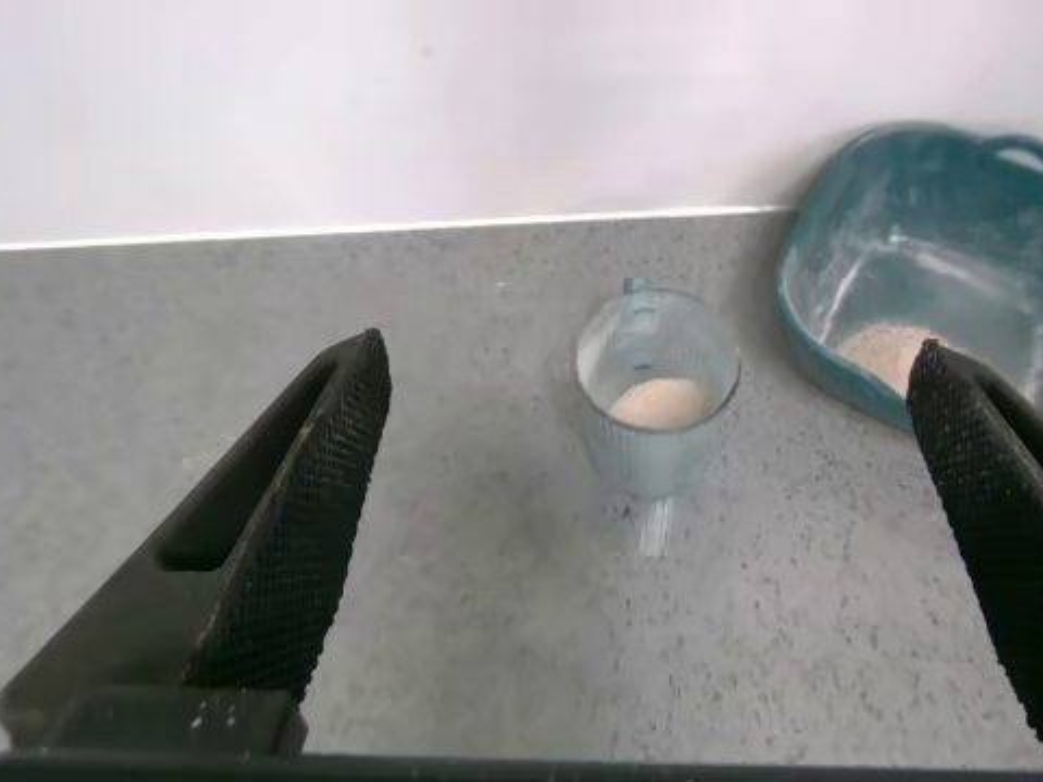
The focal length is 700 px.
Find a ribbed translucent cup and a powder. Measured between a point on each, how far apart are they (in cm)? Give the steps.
Ribbed translucent cup: pixel (650, 457), depth: about 38.1 cm
Powder: pixel (883, 346), depth: about 47.0 cm
Gap across the image: about 17.7 cm
Depth gap = 47.0 - 38.1 = 8.9 cm
Distance = sqrt(gap across the image^2 + depth gap^2) = sqrt(17.7^2 + 8.9^2) = 19.8 cm
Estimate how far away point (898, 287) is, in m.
0.491
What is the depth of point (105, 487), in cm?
44.7
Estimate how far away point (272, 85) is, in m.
0.446
